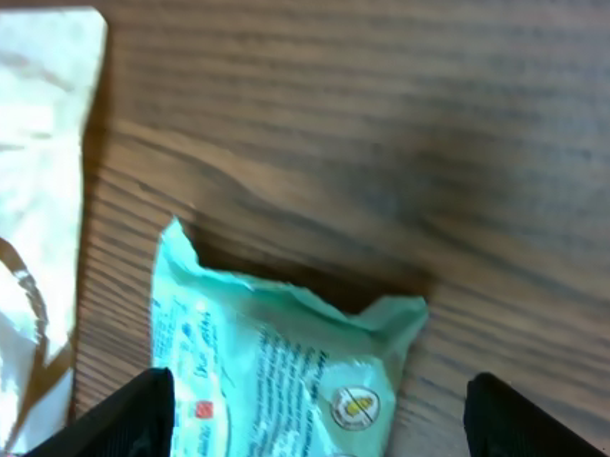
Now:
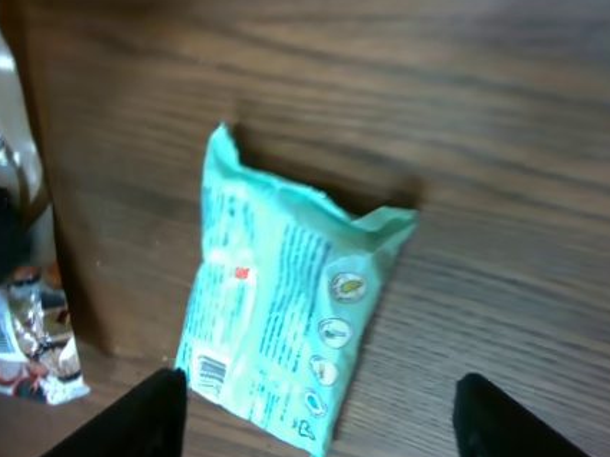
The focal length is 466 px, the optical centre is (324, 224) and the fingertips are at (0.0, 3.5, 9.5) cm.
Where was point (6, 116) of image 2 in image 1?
[49, 252]
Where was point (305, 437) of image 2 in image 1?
out of view
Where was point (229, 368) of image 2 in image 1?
out of view
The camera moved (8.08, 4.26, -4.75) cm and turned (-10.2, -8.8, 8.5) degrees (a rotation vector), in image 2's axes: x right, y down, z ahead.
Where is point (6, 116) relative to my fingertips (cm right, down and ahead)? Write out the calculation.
In image 1: (49, 252)
Lens distortion: small
Without the rotation = (49, 252) rotated by (10.2, 8.8, -8.5) degrees = (139, 202)
Parallax in x = 139 - 6 = 133 px
Pixels from centre = 139 - 324 = -185 px
Depth = (focal length * move right - pixels from centre * move ahead) / parallax = (466 * 8.08 - (-185) * (-4.75)) / 133 = (3765.28 - 878.75) / 133 = 2886.53 / 133 = 21.7 cm
Right of the camera ≈ -15.0 cm
Down from the camera ≈ -5.1 cm
From the fingertips = (right, down, depth) - fingertips = (-15.0, -5.1, 21.7) - (0.0, 3.5, 9.5) = (-15.0, -8.6, 12.2) cm
Between the fingers? no
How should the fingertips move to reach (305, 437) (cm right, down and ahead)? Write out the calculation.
In image 1: out of view, so can't triangulate
Depth ≈ 19.1 cm
Right of the camera = (x - centre x) * depth / focal length = (305 - 324) * 19.1 / 466 = -0.8 cm
Down from the camera = (y - centre y) * depth / focal length = (437 - 224) * 19.1 / 466 = 8.7 cm
From the fingertips = (right, down, depth) - fingertips = (-0.8, 8.7, 19.1) - (0.0, 3.5, 9.5) = (-0.8, 5.2, 9.6) cm
Between the fingers? no
